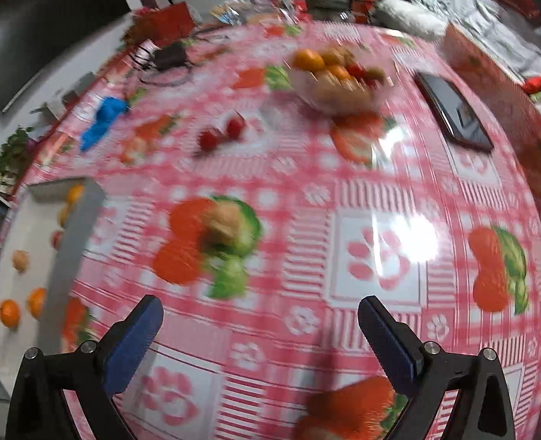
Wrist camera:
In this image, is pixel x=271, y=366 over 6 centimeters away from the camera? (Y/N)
Y
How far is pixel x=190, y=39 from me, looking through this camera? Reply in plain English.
The estimated depth of pixel x=190, y=39 from the camera is 45.6 centimeters.
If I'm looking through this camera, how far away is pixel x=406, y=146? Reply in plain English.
The camera sees pixel x=406, y=146 at a depth of 19.2 centimeters.
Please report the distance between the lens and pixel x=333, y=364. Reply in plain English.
The range from the camera to pixel x=333, y=364 is 11.8 centimeters.
